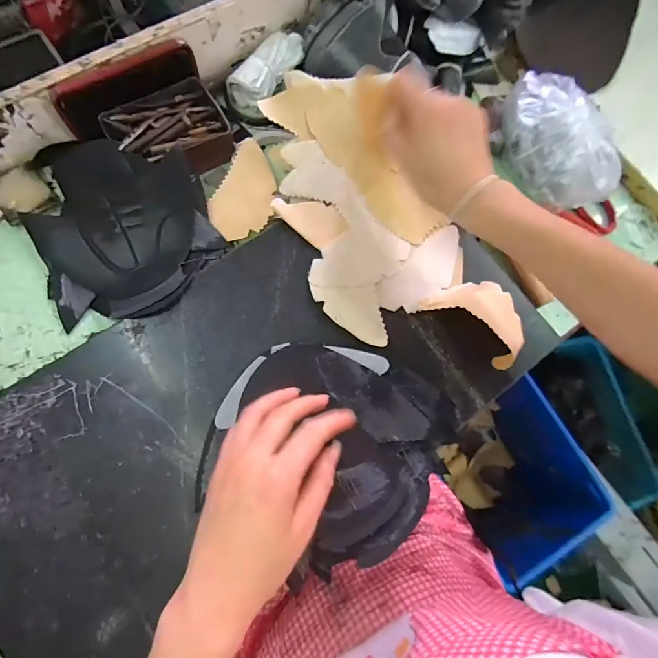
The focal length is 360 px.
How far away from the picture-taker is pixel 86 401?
35.5 cm

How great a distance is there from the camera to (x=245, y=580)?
0.716 feet

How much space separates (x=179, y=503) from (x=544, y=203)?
1.759ft

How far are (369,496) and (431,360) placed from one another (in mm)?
154

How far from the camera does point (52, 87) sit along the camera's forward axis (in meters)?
0.382

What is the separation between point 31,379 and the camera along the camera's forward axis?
1.169 ft

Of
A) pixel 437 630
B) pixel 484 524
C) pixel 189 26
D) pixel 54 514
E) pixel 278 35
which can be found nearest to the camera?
pixel 437 630

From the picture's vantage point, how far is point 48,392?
0.352 meters

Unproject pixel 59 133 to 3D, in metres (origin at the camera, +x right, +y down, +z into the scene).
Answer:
(-0.312, -0.226, 0.421)

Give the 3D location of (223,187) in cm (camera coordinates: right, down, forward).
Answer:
(-12.6, -16.8, 43.2)

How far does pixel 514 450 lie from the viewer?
832 millimetres

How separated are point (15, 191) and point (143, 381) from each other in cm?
28.3

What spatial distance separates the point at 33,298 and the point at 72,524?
0.240 m

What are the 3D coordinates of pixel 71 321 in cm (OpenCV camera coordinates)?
(-28.1, -0.8, 39.6)

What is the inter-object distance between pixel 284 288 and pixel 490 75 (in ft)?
1.387

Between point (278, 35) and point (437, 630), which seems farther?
point (278, 35)

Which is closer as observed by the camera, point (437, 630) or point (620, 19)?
point (437, 630)

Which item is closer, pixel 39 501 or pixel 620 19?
pixel 39 501

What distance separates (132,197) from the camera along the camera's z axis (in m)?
0.412

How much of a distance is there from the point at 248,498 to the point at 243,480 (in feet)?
0.038

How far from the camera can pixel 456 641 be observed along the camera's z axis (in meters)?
0.237

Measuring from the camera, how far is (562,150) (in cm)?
43.4

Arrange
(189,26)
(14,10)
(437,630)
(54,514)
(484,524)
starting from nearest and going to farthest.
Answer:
(437,630), (54,514), (189,26), (484,524), (14,10)
